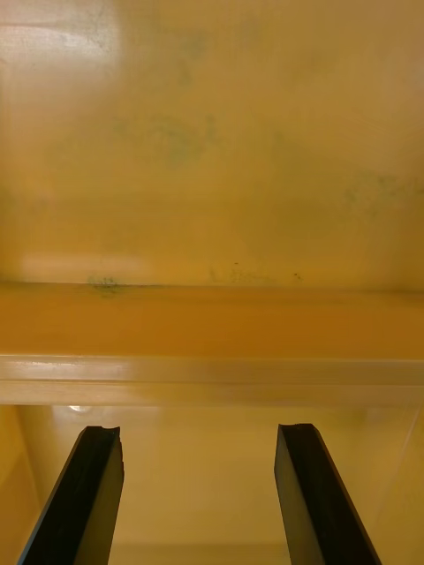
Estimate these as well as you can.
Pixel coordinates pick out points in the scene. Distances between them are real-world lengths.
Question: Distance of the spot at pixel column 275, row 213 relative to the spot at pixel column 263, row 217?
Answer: 0.7 centimetres

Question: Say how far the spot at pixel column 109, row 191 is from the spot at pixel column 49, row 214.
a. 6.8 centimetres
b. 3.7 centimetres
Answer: b. 3.7 centimetres

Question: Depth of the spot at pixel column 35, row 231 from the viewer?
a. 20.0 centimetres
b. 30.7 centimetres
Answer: a. 20.0 centimetres

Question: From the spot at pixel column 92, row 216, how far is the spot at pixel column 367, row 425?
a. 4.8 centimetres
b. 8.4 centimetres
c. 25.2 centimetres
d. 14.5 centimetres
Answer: c. 25.2 centimetres

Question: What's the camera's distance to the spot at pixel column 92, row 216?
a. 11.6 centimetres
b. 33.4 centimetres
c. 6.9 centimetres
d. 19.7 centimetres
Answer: d. 19.7 centimetres

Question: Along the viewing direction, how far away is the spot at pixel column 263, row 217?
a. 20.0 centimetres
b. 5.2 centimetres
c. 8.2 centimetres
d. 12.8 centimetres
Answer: a. 20.0 centimetres

